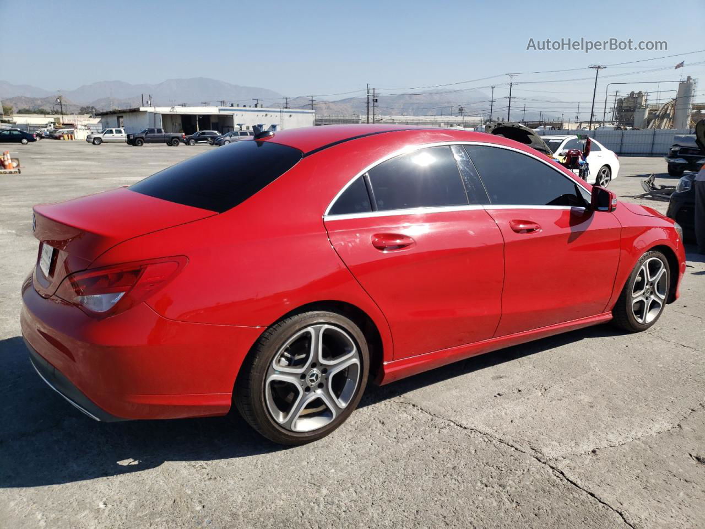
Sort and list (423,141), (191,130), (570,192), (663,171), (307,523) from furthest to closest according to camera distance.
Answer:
(191,130) > (663,171) > (570,192) > (423,141) > (307,523)

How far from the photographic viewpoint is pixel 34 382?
11.3 feet

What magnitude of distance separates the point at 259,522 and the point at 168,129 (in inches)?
3239

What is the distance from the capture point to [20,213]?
10.0m

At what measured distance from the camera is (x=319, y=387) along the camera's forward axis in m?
2.86

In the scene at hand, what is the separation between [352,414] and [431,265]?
38.5 inches

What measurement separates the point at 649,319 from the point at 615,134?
4662 cm

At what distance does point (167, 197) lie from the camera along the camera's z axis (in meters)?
2.98

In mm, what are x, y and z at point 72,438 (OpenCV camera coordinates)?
(-1445, 897, 2865)

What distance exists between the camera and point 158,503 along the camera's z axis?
7.87ft

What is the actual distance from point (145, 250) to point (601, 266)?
10.4ft

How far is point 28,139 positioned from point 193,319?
57.1 meters

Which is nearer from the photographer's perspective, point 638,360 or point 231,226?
point 231,226

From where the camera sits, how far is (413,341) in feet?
10.3

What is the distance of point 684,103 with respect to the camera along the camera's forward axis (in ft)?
201

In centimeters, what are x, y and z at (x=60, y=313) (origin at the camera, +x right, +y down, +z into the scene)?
(-132, 22, 250)

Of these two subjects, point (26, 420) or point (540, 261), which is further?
point (540, 261)

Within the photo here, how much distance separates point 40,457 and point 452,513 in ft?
6.47

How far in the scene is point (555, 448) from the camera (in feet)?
9.43

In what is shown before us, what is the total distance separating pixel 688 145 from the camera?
18.5 metres

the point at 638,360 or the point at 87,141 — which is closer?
the point at 638,360

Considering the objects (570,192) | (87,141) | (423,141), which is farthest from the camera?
(87,141)

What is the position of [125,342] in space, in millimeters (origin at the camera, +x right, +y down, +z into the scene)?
(-948, 325, 2318)
